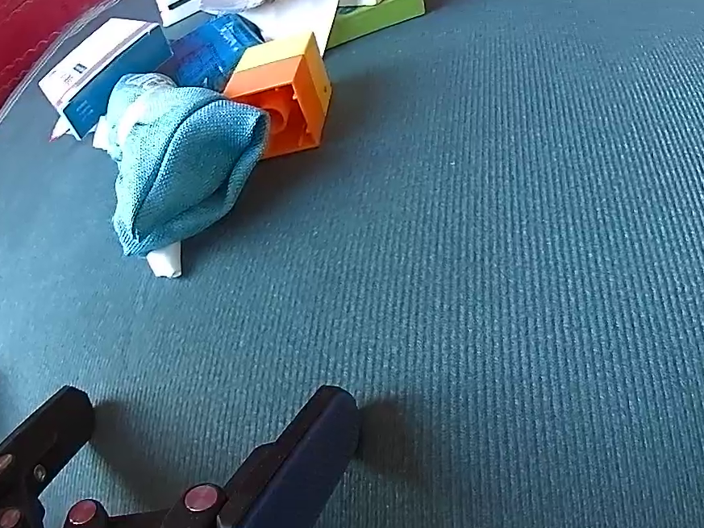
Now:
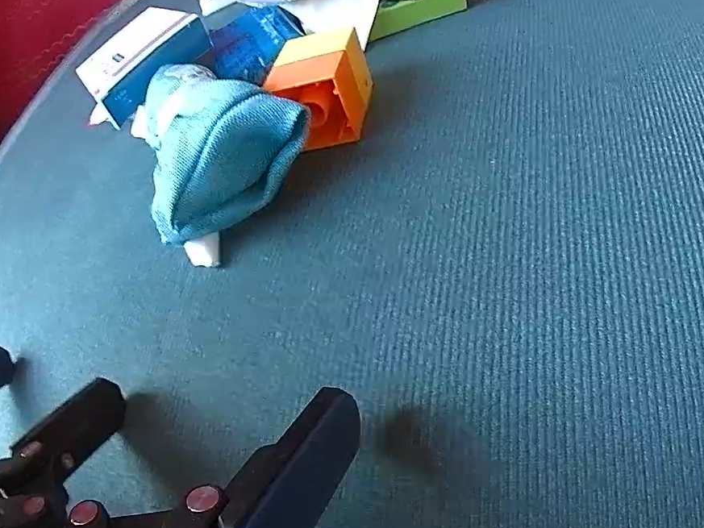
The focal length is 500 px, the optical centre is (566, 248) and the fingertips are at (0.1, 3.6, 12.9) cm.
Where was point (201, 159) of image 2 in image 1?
[161, 167]
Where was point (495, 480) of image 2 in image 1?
[467, 482]
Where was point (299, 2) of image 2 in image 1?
[259, 10]
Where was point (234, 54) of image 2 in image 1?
[194, 63]
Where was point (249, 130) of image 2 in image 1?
[209, 137]
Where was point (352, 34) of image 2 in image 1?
[310, 39]
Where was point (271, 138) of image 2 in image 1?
[231, 144]
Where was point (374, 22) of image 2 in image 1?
[333, 27]
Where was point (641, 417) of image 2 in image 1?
[612, 412]
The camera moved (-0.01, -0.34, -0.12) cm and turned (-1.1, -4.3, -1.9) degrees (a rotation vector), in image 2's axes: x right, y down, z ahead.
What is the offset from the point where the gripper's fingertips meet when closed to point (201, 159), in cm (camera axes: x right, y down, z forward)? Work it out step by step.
Same point in image 1: (161, 167)
Lens distortion: too large to triangulate
Depth by eye ≈ 13.0 cm
Right of the camera ≈ -12.0 cm
Down from the camera ≈ -2.9 cm
Offset = (right, down, depth) - fingertips = (-12.0, -2.9, 13.0) - (0.1, 3.6, 12.9) = (-12.1, -6.5, 0.1) cm
Between the fingers? no
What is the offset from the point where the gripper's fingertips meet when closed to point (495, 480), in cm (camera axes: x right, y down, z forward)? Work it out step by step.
Same point in image 1: (467, 482)
Lens distortion: too large to triangulate
Depth by eye ≈ 11.1 cm
Right of the camera ≈ -1.7 cm
Down from the camera ≈ 5.6 cm
Offset = (right, down, depth) - fingertips = (-1.7, 5.6, 11.1) - (0.1, 3.6, 12.9) = (-1.8, 2.0, -1.8) cm
Between the fingers? maybe
